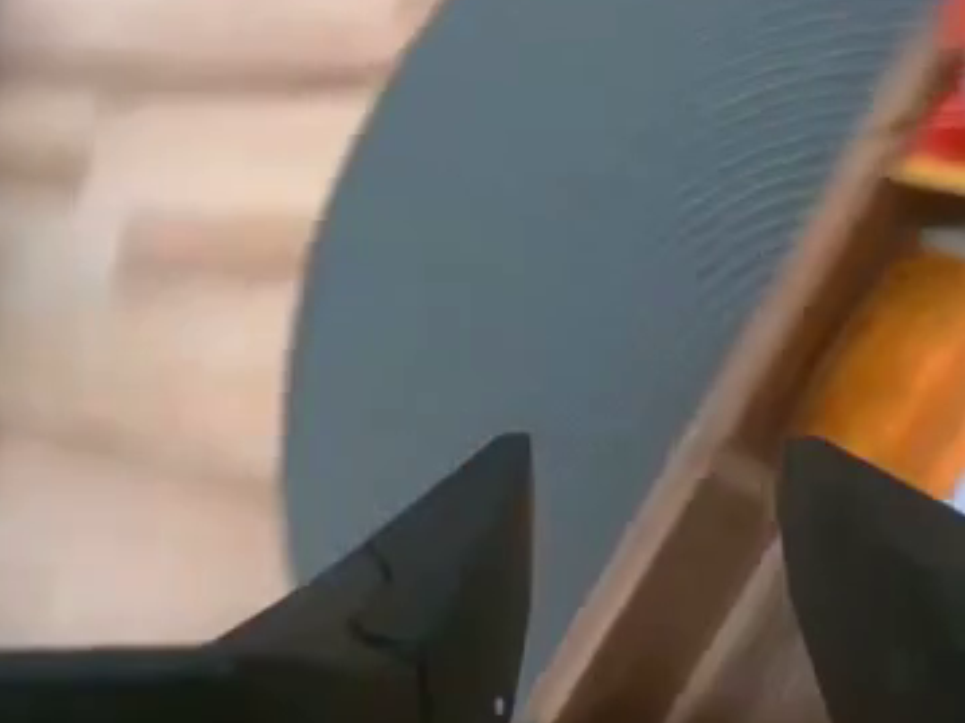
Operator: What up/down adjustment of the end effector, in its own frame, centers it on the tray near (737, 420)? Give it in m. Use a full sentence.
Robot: The TCP, moving up or down in gripper coordinates to center on the tray near (737, 420), needs to go 0.03 meters down.
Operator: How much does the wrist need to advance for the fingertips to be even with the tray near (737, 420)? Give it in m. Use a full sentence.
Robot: The axial distance from the jaws to the tray near (737, 420) is 0.07 meters.
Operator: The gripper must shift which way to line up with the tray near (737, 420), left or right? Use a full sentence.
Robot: To center on the tray near (737, 420), the arm must translate right.
